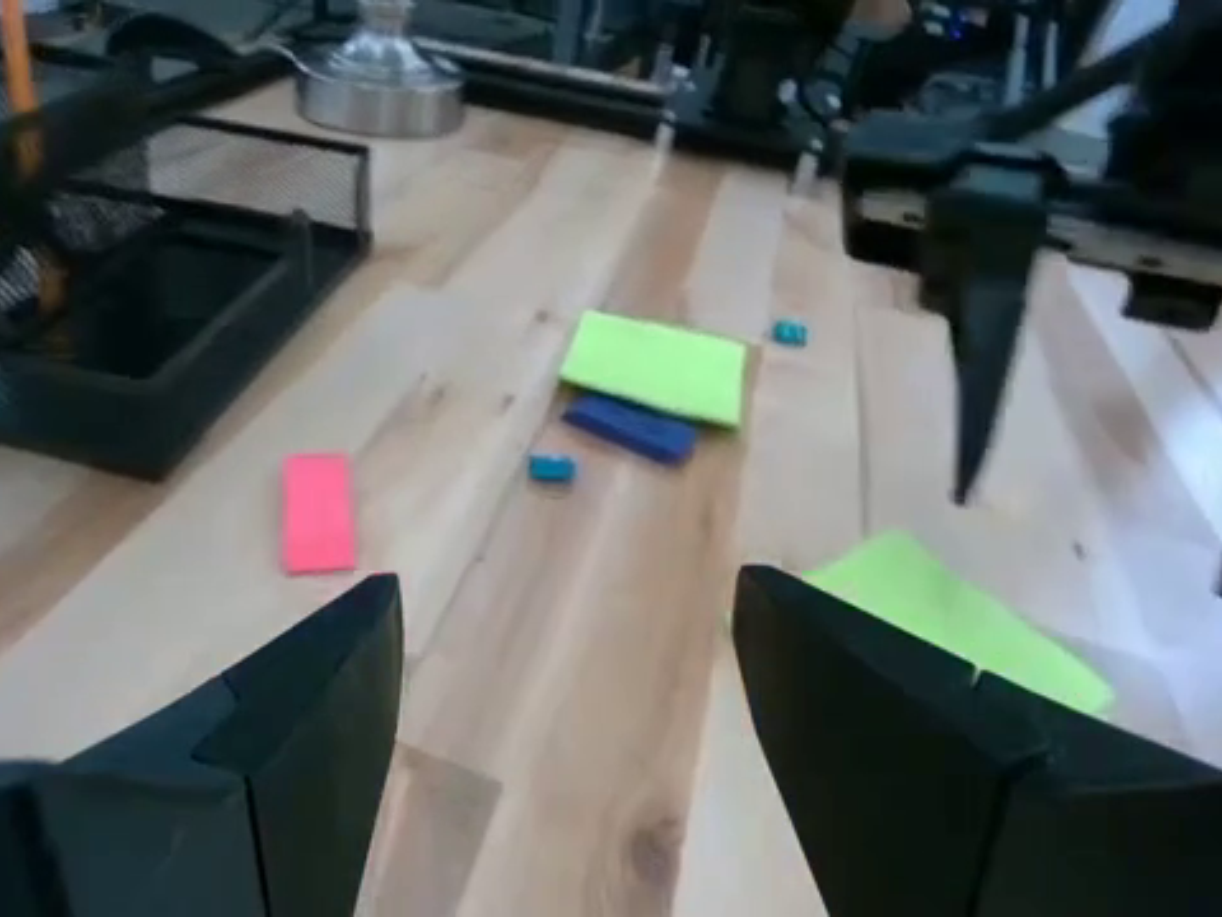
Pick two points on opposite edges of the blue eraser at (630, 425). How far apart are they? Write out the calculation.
Actual size ≈ 4.8 cm
Edges: (575, 403), (690, 449)
Size in pixels = √((690 - 575)² + (449 - 403)²) = 124 px
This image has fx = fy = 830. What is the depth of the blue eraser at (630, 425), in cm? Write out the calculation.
Depth = focal length × actual size / size in pixels = 830 × 4.8 / 124 = 32.1 cm
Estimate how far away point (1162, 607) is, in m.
0.275
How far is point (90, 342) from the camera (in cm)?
29.7
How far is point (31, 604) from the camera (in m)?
0.222
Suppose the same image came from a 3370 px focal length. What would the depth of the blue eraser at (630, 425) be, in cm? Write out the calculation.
Depth = focal length × actual size / size in pixels = 3370 × 4.8 / 124 = 130.5 cm
